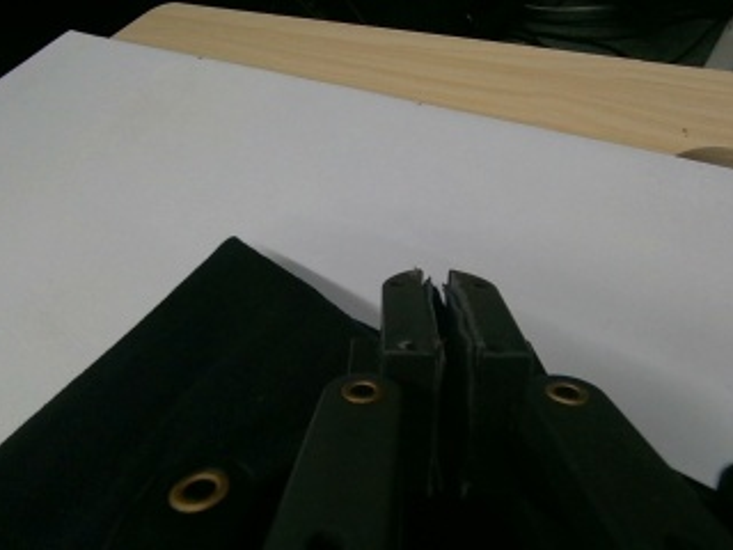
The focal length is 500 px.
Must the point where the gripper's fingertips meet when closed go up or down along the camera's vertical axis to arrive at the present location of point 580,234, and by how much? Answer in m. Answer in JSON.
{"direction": "up", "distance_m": 0.023}

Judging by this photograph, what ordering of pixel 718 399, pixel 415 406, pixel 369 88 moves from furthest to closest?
pixel 369 88 → pixel 718 399 → pixel 415 406

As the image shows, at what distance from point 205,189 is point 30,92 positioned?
0.27m

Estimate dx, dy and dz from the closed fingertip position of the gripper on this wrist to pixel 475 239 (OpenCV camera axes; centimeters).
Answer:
(3.3, -2.1, 9.6)

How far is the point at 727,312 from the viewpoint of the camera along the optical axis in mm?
162

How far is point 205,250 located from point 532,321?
158 mm

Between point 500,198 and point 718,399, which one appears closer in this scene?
point 718,399

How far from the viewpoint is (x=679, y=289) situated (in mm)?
171

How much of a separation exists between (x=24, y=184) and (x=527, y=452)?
37.4cm

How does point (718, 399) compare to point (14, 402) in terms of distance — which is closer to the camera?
point (718, 399)

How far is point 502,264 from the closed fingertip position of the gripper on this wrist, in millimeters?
95

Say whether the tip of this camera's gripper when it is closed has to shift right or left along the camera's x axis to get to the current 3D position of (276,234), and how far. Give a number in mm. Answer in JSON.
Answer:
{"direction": "left", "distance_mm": 56}

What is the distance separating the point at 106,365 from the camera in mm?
206

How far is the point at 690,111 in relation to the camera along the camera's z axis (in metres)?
0.25

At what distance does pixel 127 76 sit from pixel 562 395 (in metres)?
0.43

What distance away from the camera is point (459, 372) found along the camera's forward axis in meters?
0.08

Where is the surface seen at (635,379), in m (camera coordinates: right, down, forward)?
(0.087, 0.034, 0.157)

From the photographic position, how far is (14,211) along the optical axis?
0.32 metres

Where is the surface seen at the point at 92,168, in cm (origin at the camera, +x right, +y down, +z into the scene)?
(-17.5, -6.8, 32.4)

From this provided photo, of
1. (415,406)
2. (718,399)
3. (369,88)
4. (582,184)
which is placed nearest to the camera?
(415,406)

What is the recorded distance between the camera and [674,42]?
4.248ft

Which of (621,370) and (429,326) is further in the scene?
(621,370)

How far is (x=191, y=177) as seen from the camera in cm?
28.8

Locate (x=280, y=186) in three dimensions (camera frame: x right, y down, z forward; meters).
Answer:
(-0.045, -0.046, 0.262)

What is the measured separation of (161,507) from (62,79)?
1.571 ft

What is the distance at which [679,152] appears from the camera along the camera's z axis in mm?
234

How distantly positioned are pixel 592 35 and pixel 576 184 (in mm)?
1476
